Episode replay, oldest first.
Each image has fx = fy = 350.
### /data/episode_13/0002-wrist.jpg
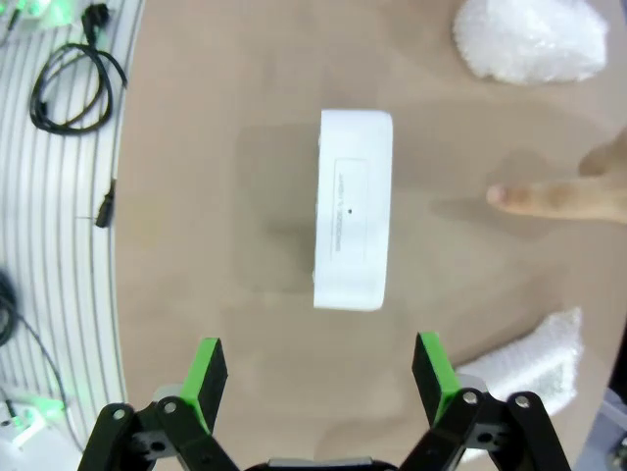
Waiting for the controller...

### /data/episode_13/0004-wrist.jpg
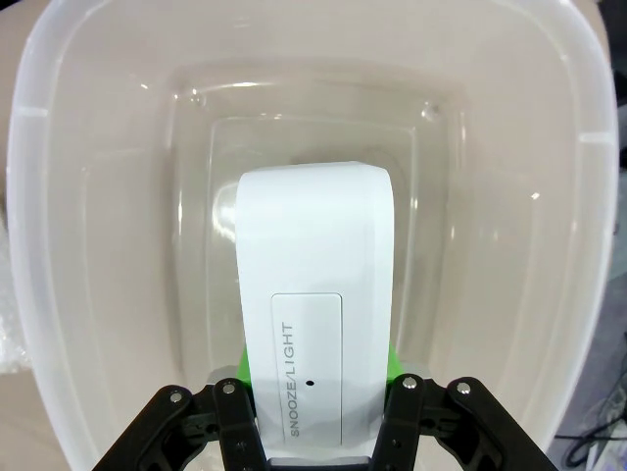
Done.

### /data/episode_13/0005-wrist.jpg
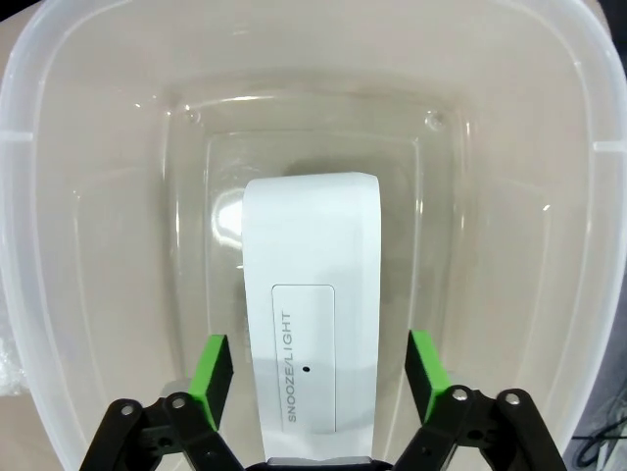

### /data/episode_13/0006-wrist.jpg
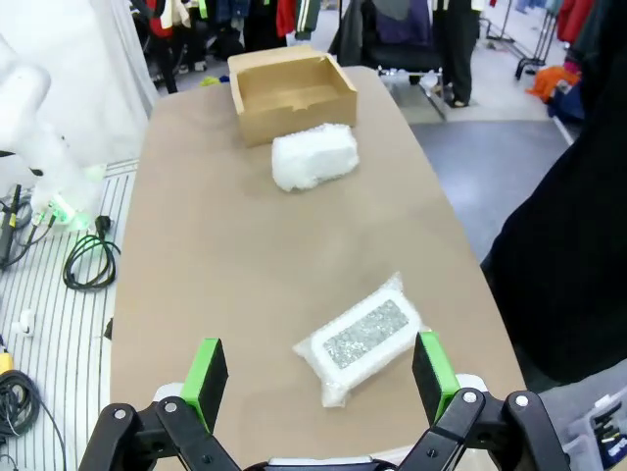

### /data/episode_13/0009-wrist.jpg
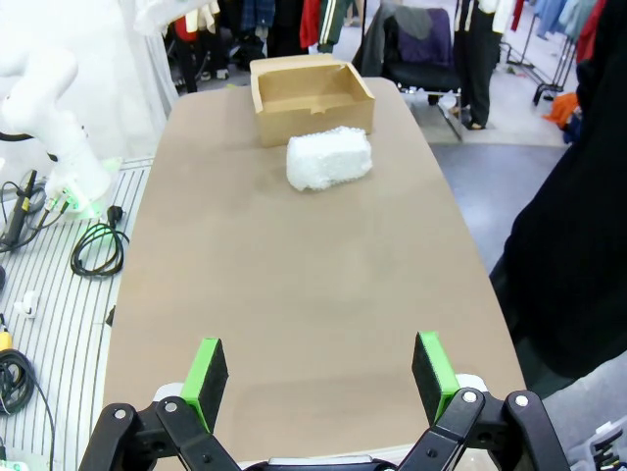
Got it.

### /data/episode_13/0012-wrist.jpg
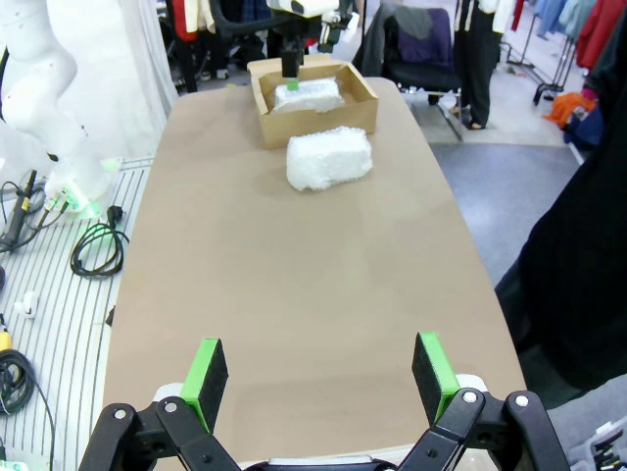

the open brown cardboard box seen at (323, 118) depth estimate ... 0.688 m.
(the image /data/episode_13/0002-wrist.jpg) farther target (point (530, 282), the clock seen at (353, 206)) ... Point (530, 282).
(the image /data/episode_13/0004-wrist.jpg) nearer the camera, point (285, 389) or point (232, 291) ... Point (285, 389).
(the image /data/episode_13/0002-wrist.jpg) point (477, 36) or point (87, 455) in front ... Point (87, 455).
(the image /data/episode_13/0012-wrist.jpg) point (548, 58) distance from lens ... 3.176 m.
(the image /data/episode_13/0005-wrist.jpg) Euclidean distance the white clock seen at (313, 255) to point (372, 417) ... 0.070 m.
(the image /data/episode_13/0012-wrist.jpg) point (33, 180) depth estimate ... 0.817 m.
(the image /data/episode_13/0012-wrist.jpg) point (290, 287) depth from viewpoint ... 0.523 m.
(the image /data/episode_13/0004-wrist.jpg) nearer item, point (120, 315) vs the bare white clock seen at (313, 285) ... The bare white clock seen at (313, 285).
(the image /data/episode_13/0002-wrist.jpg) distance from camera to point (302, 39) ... 0.275 m.
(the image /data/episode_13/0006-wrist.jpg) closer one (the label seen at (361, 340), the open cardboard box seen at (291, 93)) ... The label.
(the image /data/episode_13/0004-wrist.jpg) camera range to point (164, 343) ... 0.216 m.
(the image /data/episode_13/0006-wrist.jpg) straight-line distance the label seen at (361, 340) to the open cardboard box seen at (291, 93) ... 0.630 m.
